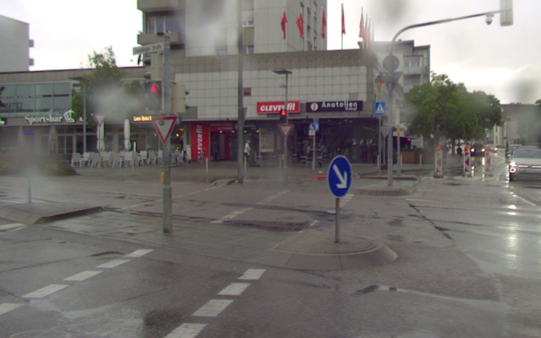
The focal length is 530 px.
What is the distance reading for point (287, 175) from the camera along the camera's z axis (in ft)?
94.2

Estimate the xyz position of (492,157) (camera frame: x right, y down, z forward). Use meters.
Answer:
(11.13, -0.55, 25.44)

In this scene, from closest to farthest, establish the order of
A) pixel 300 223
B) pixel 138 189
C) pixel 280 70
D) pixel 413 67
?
1. pixel 300 223
2. pixel 138 189
3. pixel 280 70
4. pixel 413 67

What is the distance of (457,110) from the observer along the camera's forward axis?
3973cm

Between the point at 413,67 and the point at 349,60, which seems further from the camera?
the point at 413,67

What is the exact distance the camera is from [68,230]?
1080 cm

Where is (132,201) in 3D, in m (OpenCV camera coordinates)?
(-4.11, 0.95, 16.53)

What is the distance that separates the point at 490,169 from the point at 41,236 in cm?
2308

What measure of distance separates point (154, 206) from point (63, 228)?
3.89m

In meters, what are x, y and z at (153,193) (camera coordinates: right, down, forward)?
(-4.04, 0.81, 19.19)

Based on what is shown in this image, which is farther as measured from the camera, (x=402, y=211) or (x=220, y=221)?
(x=402, y=211)

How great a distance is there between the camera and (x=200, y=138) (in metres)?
40.8

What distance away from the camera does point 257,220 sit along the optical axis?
461 inches

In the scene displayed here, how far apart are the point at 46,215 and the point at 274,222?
5.00 m

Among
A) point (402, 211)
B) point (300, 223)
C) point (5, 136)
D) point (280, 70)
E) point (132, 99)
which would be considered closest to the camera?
point (300, 223)

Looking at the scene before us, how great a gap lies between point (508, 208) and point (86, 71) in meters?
40.8

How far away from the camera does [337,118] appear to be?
3607 centimetres

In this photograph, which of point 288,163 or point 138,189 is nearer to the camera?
point 138,189

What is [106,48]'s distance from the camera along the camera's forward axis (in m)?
41.5

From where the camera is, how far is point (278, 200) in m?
16.0

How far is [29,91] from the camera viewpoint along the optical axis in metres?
48.6

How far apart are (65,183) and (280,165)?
50.3 feet

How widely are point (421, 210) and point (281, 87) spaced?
22.4m
